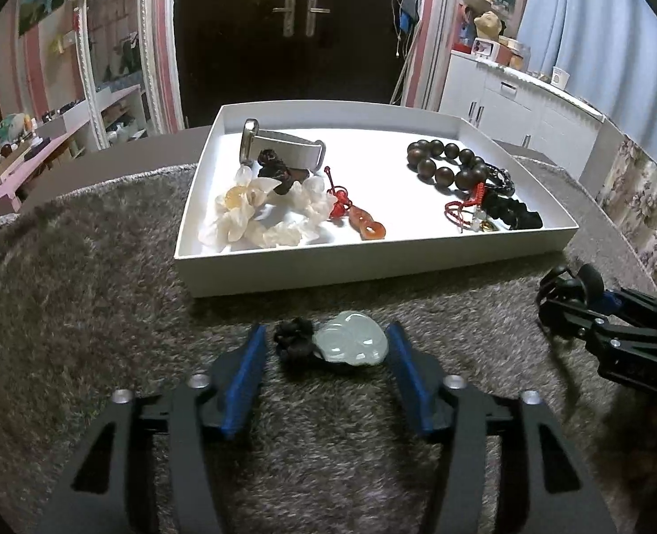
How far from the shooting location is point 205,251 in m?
0.16

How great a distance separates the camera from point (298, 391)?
0.382 feet

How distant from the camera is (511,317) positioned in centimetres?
15.3

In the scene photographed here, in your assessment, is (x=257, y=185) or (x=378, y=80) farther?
(x=378, y=80)

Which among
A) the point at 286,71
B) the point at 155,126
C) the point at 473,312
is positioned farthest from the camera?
the point at 286,71

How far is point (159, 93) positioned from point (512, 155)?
1504 millimetres

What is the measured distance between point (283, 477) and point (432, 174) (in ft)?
0.86

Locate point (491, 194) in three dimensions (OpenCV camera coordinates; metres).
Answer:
(0.145, -0.064, 0.207)

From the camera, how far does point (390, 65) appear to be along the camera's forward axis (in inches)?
55.05

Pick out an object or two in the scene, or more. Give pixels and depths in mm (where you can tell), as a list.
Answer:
- dark brown round-bead bracelet (442,162)
- grey watch band (282,149)
- white chunky bead bracelet (255,218)
- black knotted cord (294,336)
- pale green jade pendant (354,343): 126 mm
- grey shaggy rug (82,289)

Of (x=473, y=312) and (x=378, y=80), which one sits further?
(x=378, y=80)

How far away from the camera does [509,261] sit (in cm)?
18.9

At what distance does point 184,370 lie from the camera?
0.12 metres

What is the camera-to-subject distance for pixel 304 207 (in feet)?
0.55

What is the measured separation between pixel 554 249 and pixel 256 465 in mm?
286

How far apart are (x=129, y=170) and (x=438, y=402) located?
1.104ft

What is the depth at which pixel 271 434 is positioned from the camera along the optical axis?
10.2 cm

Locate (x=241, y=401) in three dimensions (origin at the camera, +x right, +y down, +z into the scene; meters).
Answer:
(-0.027, 0.041, 0.074)
